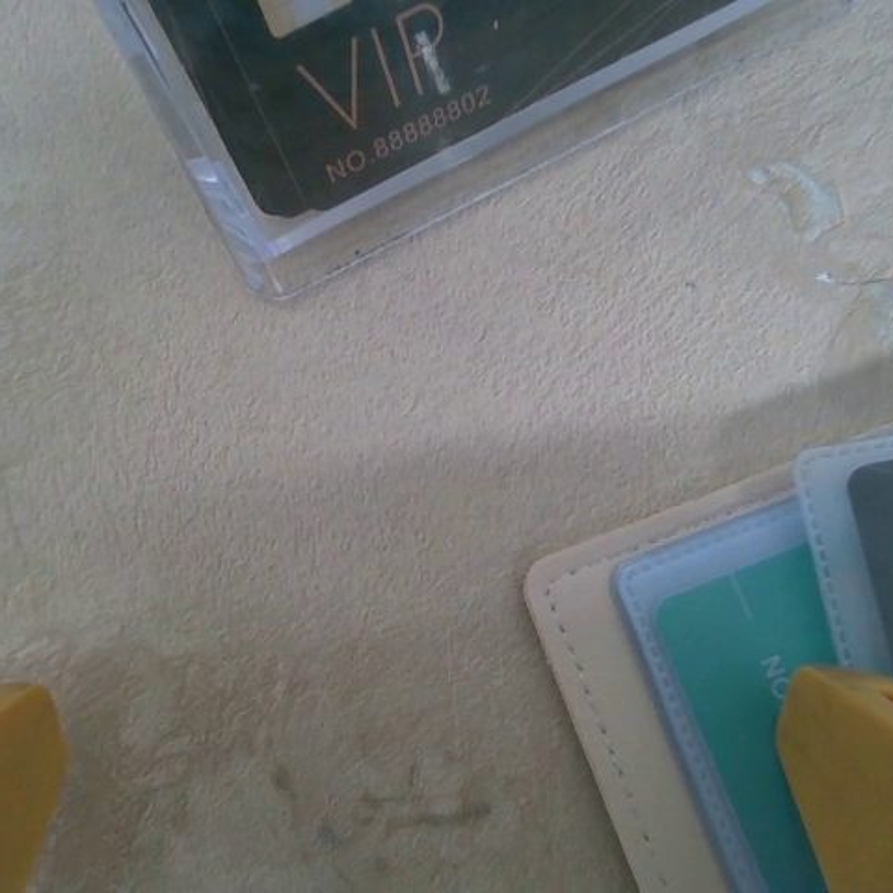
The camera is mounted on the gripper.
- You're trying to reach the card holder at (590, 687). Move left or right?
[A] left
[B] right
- B
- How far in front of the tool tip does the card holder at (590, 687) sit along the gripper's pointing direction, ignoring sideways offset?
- 0.9 cm
